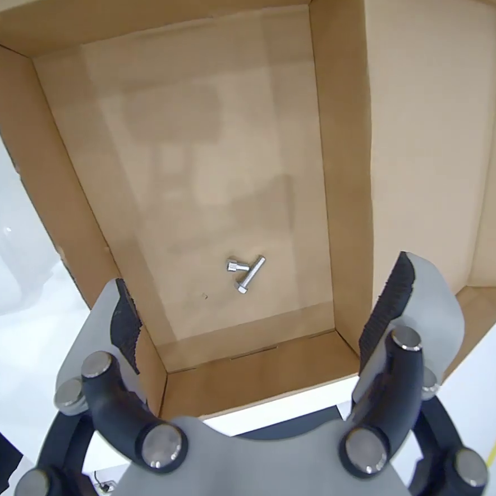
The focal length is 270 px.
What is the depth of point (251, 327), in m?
0.300
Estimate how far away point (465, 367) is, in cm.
157.6
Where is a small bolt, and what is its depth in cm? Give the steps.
Location: (242, 286)
Edges: (238, 291), (260, 256)
Span in pixels = √((260 − 238)² + (291 − 256)²) = 41 px
True span ≈ 4.1 cm
Distance from the camera = focal length × true span / span in pixels = 270 × 4.1 / 41 = 27.0 cm
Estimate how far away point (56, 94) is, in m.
0.187
